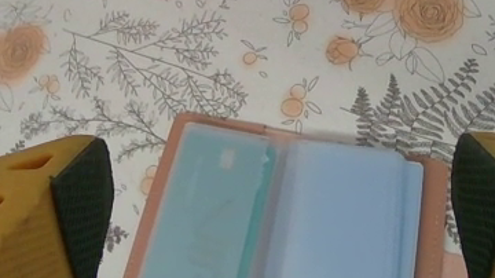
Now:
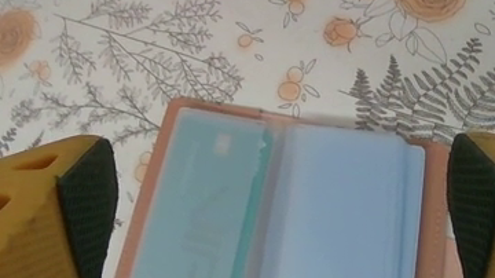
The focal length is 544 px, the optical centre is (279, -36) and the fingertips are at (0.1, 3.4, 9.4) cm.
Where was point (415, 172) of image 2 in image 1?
[414, 187]
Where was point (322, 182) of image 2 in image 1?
[323, 196]
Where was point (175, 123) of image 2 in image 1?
[181, 137]
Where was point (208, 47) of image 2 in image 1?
[213, 64]
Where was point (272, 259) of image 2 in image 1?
[274, 272]
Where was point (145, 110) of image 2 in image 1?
[151, 125]
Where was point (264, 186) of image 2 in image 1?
[267, 201]
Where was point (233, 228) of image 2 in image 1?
[237, 241]
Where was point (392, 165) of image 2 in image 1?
[391, 180]
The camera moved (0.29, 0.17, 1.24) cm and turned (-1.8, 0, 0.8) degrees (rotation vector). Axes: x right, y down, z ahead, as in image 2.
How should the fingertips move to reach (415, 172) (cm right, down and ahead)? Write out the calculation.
In image 1: (414, 187)
Lens distortion: small
Without the rotation = (414, 187) rotated by (1.8, 0, -0.8) degrees = (415, 165)
Parallax in y = 165 − 172 = -7 px, too small to triangulate
Depth by eye ≈ 25.8 cm
Right of the camera = (x − centre x) × depth / focal length = (415 − 279) × 25.8 / 544 = 6.5 cm
Down from the camera = (y − centre y) × depth / focal length = (172 − (-36)) × 25.8 / 544 = 9.9 cm
Offset = (right, down, depth) − fingertips = (6.5, 9.9, 25.8) − (0.1, 3.4, 9.4) = (6.4, 6.5, 16.4) cm
If I closed now, would that point be between the fingertips? no
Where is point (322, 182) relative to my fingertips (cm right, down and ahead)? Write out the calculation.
In image 1: (323, 196)
Lens distortion: small
Without the rotation = (323, 196) rotated by (1.8, 0, -0.8) degrees = (326, 175)
Parallax in y = 175 − 182 = -7 px, too small to triangulate
Depth by eye ≈ 26.7 cm
Right of the camera = (x − centre x) × depth / focal length = (322 − 279) × 26.7 / 544 = 2.1 cm
Down from the camera = (y − centre y) × depth / focal length = (182 − (-36)) × 26.7 / 544 = 10.7 cm
Offset = (right, down, depth) − fingertips = (2.1, 10.7, 26.7) − (0.1, 3.4, 9.4) = (2.0, 7.3, 17.3) cm
If I closed now, would that point be between the fingertips? no
